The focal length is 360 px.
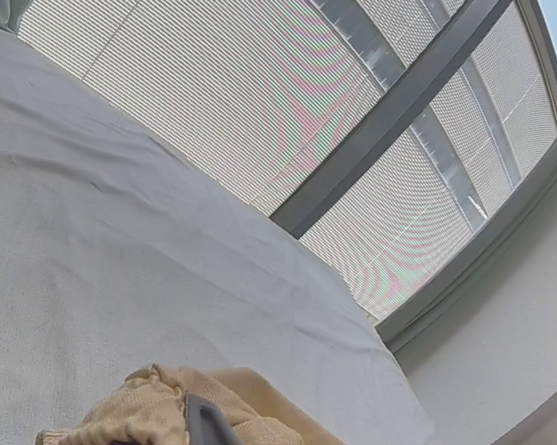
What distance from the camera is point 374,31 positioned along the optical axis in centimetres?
135.1

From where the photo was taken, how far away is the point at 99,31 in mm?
930

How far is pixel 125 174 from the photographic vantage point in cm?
63.0

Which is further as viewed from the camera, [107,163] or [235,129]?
[235,129]

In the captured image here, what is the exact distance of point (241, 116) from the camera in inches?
51.75

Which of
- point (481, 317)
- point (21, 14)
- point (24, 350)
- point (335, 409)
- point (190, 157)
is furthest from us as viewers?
point (481, 317)

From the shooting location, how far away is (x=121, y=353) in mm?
302

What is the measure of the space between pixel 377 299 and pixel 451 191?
0.70m

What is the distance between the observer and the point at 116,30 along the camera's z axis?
3.131 ft

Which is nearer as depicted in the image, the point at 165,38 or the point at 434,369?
the point at 165,38

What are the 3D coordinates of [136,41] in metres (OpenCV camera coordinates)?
(-0.429, -0.592, 1.001)

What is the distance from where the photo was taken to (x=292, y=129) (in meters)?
1.44

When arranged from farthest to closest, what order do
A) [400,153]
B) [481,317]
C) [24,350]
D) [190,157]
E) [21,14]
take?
[481,317]
[400,153]
[190,157]
[21,14]
[24,350]

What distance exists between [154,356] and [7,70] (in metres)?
0.63

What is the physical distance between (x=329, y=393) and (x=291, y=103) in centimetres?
107.3

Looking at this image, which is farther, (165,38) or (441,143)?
(441,143)

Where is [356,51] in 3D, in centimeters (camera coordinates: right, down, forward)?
(33.5, -66.5, 136.8)

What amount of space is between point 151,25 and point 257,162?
0.67 metres

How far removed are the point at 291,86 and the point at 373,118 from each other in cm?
40.0

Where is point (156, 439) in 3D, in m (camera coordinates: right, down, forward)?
(-0.020, 0.041, 0.057)

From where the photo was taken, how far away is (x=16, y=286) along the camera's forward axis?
251 mm

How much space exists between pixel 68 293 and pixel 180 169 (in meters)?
0.71

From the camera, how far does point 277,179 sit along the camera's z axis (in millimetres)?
1540
